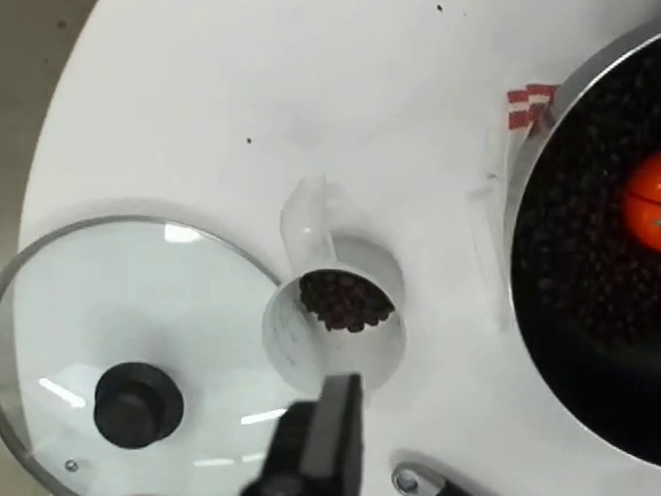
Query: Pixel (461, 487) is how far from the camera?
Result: roughly 58.9 cm
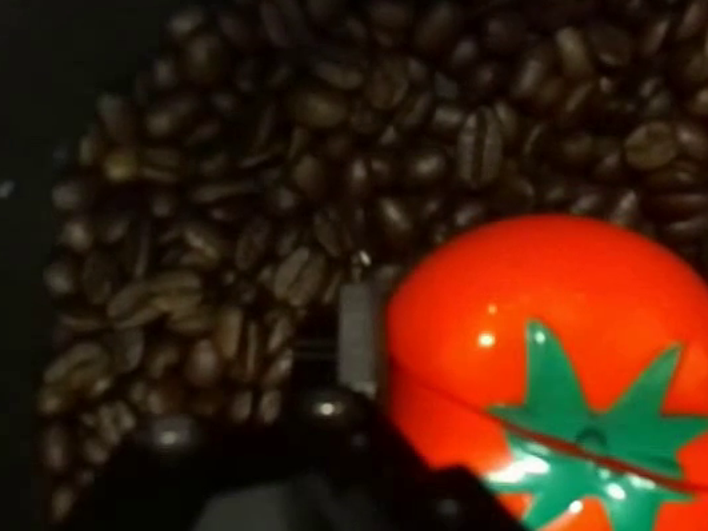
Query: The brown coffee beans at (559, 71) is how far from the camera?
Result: roughly 17.1 cm
